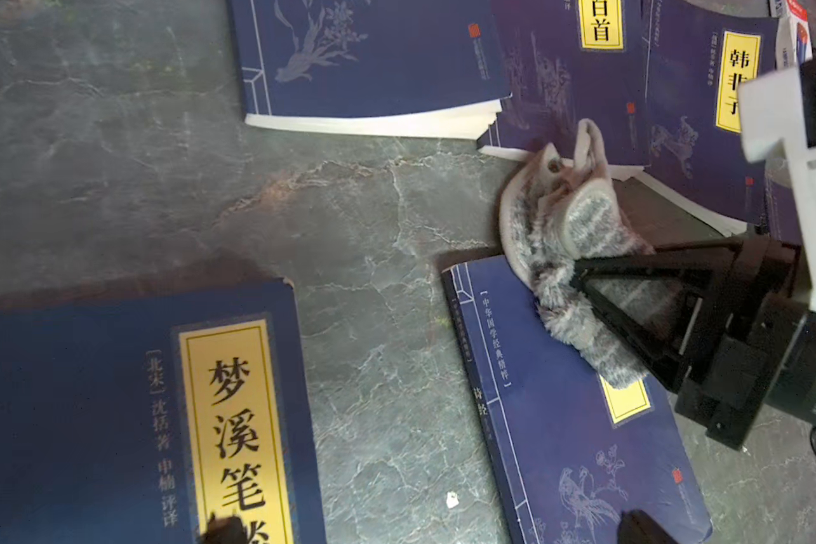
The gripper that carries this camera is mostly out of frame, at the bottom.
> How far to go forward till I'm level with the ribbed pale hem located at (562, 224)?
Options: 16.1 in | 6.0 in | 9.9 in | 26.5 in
6.0 in
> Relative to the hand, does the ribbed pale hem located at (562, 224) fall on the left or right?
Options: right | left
right
